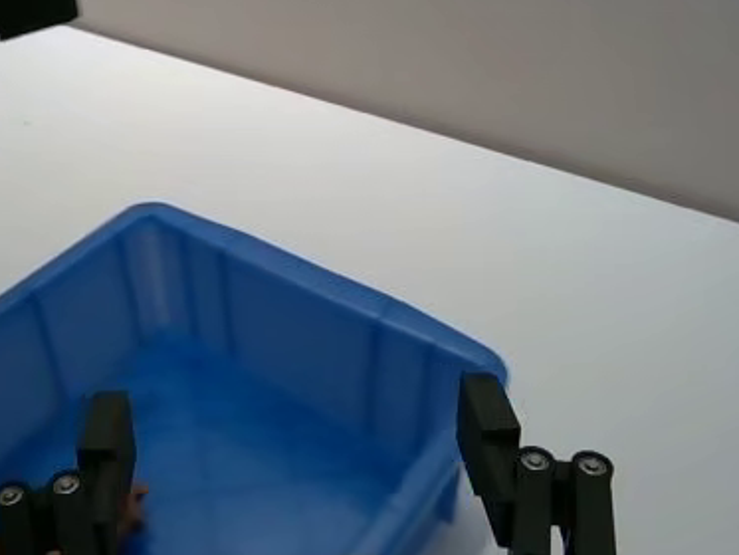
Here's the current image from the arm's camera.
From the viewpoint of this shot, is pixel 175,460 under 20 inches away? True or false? true
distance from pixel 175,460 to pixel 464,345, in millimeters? 129 millimeters
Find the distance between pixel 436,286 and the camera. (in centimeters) 41.6 centimeters
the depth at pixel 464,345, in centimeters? 28.2 centimeters
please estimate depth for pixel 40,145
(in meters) 0.503 meters
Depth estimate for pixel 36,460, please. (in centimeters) 31.5 centimeters
